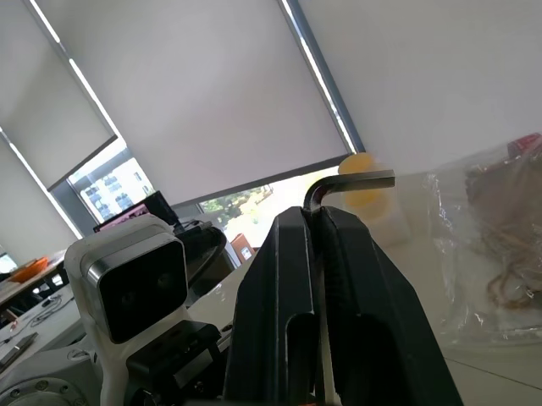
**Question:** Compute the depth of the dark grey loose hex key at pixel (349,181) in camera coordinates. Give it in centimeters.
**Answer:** 10.1 centimeters

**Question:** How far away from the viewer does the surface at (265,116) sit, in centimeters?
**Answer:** 103.0 centimeters

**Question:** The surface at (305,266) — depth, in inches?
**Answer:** 2.7 inches

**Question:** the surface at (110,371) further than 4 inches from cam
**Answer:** Yep

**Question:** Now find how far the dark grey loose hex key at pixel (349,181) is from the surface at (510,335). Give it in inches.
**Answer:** 10.3 inches

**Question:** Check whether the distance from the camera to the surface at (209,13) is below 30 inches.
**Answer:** Nope

